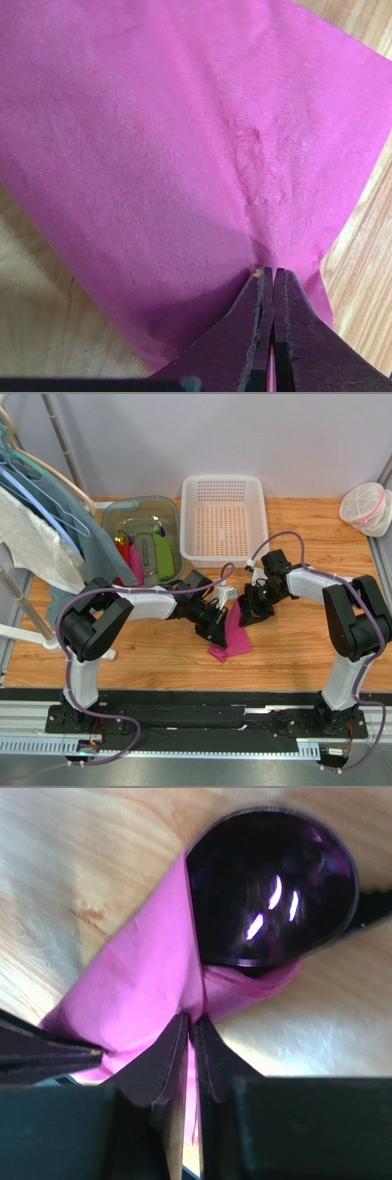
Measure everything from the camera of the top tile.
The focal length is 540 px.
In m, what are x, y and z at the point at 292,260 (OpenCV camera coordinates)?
(0.028, 0.019, 0.155)

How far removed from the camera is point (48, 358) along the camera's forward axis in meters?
0.128

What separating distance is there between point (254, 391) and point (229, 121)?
7.6 centimetres

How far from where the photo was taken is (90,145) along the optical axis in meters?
0.110

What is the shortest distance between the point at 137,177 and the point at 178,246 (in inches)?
0.75

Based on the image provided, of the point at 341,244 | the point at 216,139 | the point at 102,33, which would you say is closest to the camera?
the point at 102,33

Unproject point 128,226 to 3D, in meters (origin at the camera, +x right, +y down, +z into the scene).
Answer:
(-0.014, 0.007, 0.117)

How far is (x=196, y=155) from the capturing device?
12.5cm

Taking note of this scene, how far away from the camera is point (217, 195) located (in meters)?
0.130

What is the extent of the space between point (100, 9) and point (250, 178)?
55mm

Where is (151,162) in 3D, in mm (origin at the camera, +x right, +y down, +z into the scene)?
(-9, -7, 117)

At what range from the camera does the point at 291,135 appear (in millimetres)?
146

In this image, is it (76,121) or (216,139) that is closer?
(76,121)

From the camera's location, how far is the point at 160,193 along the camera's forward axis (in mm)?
120

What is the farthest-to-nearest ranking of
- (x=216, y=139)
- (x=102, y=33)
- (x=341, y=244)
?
(x=341, y=244)
(x=216, y=139)
(x=102, y=33)

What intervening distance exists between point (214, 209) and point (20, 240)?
0.043 metres

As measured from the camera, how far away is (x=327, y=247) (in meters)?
0.167

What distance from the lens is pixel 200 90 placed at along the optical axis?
4.95 inches

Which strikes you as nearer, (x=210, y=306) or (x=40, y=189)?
(x=40, y=189)

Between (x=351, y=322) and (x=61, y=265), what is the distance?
0.120m

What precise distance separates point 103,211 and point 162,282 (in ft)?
0.071

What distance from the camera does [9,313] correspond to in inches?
4.74

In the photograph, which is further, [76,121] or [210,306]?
[210,306]
